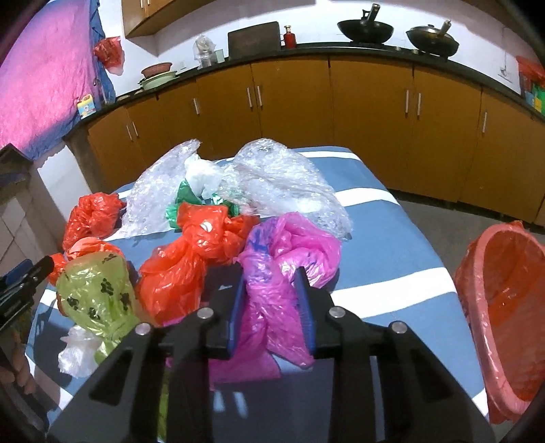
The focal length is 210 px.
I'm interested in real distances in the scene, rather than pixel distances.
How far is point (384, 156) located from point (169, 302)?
104.9 centimetres

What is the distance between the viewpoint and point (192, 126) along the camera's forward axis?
3.857 ft

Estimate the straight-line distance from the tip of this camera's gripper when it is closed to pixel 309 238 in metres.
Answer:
0.036

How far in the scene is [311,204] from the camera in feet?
0.634

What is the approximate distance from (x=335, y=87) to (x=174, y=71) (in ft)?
4.983

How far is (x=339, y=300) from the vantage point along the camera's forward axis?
5.99 inches

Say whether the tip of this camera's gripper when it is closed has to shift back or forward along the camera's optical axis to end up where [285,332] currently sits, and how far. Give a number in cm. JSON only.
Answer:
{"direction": "back", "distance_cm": 3.2}

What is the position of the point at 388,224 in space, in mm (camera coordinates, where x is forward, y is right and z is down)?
(201, 127, 2)

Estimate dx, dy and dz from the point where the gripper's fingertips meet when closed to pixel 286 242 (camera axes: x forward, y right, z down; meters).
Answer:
(0.002, 0.009, -0.024)

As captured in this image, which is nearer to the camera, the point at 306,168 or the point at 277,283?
the point at 277,283

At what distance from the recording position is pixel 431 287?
13.8 cm

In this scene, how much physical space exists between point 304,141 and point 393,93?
0.519 m

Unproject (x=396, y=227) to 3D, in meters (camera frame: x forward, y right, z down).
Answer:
(0.197, 0.135, 0.004)

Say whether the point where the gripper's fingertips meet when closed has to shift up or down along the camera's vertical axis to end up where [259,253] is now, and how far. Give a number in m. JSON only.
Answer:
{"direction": "up", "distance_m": 0.019}

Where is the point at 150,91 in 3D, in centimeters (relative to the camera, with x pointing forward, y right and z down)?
(103.2, -81.6, -88.6)

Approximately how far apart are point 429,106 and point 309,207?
93.2cm

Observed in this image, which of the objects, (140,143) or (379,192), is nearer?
(379,192)

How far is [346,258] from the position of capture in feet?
0.597

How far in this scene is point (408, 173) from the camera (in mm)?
877

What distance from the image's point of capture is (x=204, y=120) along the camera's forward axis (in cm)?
111.9

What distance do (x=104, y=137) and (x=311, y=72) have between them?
1.179 metres

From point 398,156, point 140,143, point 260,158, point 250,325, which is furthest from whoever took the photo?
point 140,143

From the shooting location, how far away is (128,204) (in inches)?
9.25

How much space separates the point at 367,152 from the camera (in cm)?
90.7

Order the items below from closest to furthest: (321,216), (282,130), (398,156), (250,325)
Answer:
(250,325) → (321,216) → (398,156) → (282,130)

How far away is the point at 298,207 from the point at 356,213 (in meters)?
0.077

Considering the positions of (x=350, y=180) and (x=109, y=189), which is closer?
(x=350, y=180)
